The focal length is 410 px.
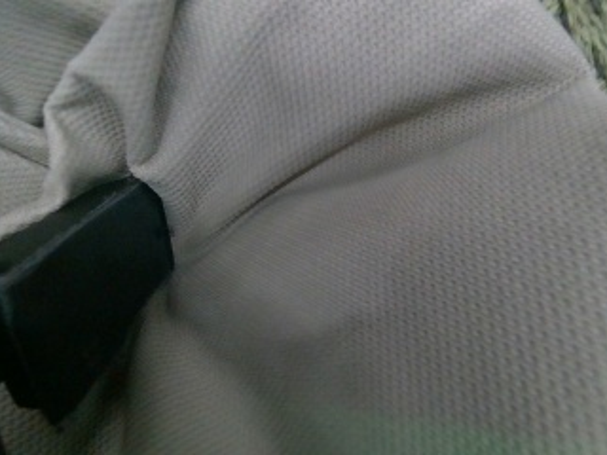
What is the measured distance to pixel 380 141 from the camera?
78 millimetres

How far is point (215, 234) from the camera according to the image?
9.4 cm

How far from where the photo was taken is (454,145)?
71 millimetres

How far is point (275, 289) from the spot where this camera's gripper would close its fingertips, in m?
0.037

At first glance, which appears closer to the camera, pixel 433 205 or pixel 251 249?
pixel 433 205

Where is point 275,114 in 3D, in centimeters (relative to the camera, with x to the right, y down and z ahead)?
(-0.5, -2.2, 8.1)

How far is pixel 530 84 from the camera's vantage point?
0.067 m

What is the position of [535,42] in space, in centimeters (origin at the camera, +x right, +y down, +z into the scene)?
(3.9, -3.1, 6.5)

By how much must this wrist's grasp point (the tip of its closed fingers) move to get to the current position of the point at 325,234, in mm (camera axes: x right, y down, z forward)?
(-10, 6, -29)

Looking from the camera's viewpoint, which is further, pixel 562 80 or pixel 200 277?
pixel 200 277

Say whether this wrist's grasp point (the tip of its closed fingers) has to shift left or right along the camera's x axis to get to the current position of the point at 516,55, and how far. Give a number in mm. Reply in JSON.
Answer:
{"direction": "right", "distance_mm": 22}

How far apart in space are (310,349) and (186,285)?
36 mm

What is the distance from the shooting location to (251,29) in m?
0.077

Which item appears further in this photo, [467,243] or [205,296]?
[205,296]

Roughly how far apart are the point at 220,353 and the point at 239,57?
0.195 feet

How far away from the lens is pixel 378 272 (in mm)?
68

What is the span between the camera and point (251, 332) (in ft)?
0.271

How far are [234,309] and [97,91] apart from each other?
53 mm

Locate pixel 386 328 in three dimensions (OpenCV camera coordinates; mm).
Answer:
(13, 16, 66)

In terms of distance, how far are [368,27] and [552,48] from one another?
1.24 inches

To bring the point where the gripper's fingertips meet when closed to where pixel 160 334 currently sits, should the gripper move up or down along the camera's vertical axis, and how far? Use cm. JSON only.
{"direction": "down", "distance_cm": 2.9}

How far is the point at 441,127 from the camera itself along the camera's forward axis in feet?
0.240

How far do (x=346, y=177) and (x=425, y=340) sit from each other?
0.114ft

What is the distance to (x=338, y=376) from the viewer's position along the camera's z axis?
0.070 meters

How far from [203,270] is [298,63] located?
0.048m
